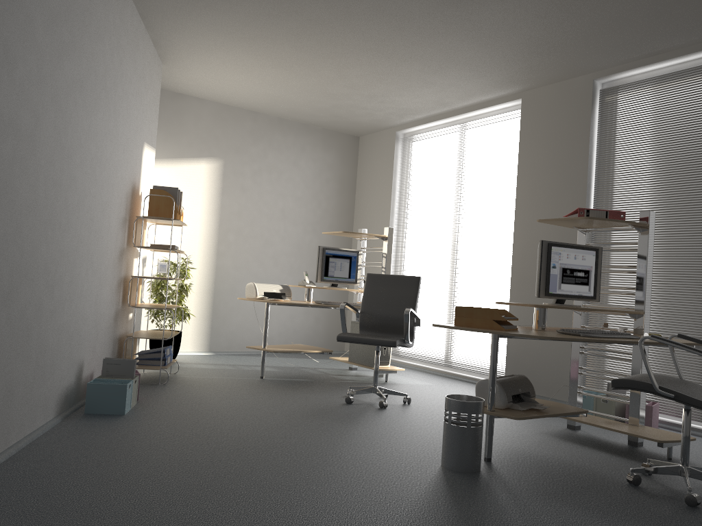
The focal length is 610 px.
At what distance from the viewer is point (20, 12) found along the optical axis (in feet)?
8.87

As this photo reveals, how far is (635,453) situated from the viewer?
3.81 metres

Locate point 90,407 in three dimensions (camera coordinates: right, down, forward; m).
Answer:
(-1.65, 0.92, 3.85)

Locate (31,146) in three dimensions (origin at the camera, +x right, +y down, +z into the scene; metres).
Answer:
(-1.54, -0.56, 2.94)

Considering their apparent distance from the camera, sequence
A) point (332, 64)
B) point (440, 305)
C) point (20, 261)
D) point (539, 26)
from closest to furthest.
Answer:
point (20, 261), point (539, 26), point (332, 64), point (440, 305)

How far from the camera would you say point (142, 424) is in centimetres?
368

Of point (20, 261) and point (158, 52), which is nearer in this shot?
point (20, 261)

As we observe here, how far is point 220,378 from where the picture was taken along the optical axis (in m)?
5.53

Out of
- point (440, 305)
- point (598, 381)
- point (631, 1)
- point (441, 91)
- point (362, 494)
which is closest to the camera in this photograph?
point (362, 494)

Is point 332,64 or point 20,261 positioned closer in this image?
point 20,261

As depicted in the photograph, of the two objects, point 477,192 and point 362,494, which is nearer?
point 362,494

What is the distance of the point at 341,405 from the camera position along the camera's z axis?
15.3ft

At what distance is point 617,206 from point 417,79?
2.22 meters

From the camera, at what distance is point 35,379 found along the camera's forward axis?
3.22m

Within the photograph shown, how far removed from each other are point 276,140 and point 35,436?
203 inches

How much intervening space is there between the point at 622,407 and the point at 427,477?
243cm

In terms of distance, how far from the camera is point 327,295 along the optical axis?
8138mm

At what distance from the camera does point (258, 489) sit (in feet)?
8.80

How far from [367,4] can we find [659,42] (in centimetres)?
231

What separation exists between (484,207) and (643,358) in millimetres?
3632

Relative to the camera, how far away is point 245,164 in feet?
24.4

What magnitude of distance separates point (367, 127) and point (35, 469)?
6018 millimetres

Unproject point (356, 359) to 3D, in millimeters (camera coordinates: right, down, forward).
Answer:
(53, 993, 6222)
